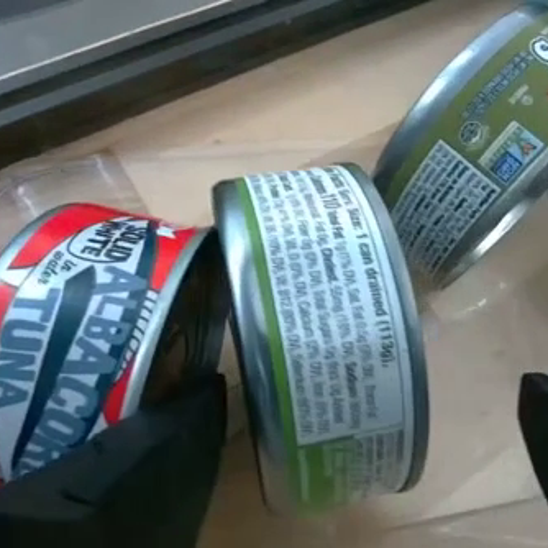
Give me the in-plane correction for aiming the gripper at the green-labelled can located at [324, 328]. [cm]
1.1 centimeters to the left / 2.1 centimeters up
